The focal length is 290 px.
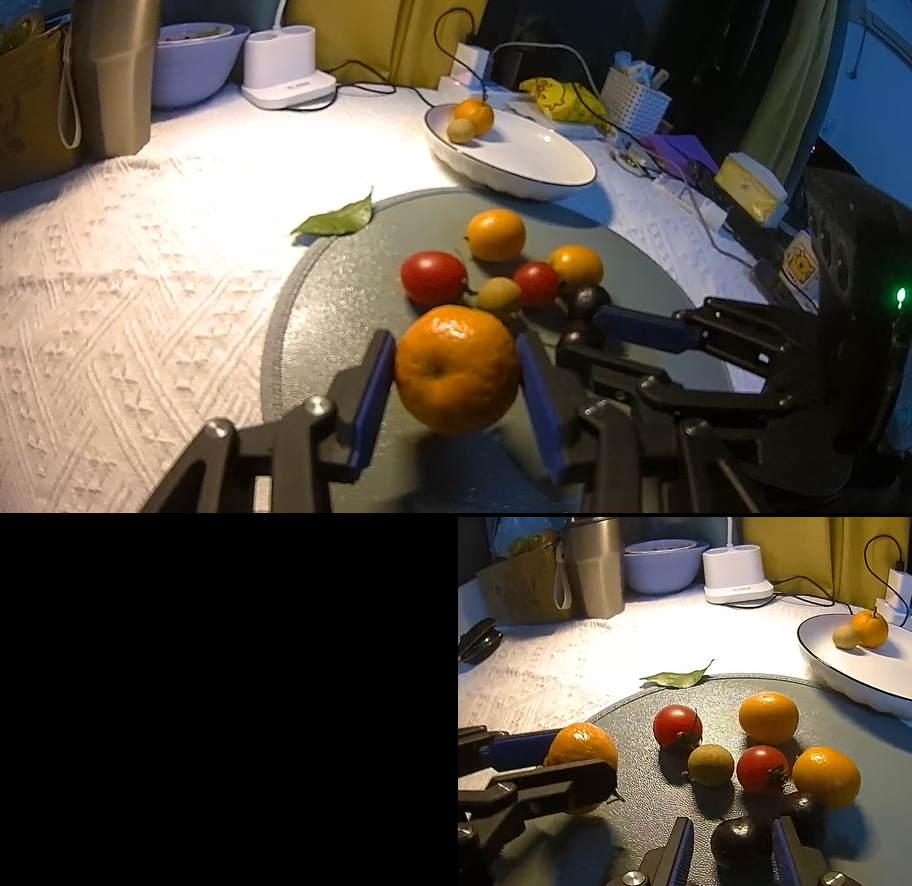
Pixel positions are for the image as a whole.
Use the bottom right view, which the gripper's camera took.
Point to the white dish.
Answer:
(900,705)

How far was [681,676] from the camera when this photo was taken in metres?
0.25

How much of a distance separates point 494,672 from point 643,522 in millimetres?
387

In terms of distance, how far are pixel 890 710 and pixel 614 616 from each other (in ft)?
1.20

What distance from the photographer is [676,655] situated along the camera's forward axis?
0.29 metres

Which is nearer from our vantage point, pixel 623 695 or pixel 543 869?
pixel 543 869

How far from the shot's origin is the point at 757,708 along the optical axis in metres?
0.17

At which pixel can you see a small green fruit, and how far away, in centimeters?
(710, 764), 14.7 centimeters

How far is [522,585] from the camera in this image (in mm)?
395

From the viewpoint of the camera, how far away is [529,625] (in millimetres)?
450

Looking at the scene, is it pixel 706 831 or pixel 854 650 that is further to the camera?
pixel 854 650

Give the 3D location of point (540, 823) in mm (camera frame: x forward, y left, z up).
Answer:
(152, 93, -70)

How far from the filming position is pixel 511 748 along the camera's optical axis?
13.2 centimetres

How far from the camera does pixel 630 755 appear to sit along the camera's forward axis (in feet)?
0.61

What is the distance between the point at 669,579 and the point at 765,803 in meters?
0.38

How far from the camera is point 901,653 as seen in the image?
0.819 feet

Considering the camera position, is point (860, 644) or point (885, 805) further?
point (860, 644)

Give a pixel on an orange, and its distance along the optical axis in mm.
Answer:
(825,776), 121 mm

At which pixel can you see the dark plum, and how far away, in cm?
(742, 841), 10.7 cm

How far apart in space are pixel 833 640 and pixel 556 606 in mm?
355

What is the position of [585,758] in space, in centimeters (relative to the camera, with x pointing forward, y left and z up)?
(12.0, 4.4, -2.3)
